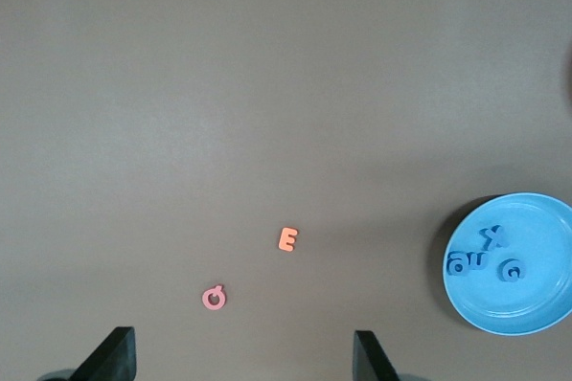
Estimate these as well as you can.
> What's the distance from the claw tips to the orange letter, in cm? No need to be exact.
approx. 36 centimetres
